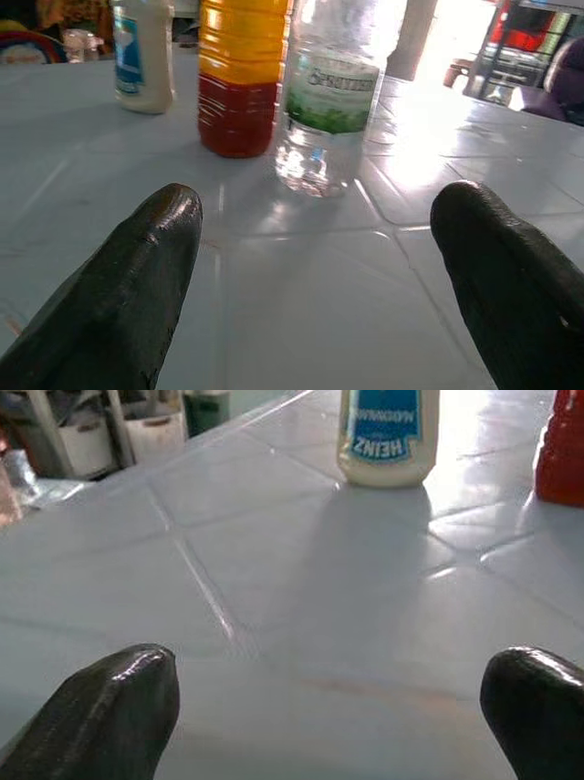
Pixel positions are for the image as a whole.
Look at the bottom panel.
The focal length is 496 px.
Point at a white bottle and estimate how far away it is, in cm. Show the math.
Position in the image: (388, 413)
Edges: (340, 415), (438, 420)
Size in the image = sqrt((438 - 340)^2 + (420 - 415)^2) = 98 px
Actual size ≈ 5.5 cm
Depth = focal length * actual size / size in the image = 496 * 5.5 / 98 = 27.8 cm
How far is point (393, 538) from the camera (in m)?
0.235
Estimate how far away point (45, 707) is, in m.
0.070
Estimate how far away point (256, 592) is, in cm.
19.0
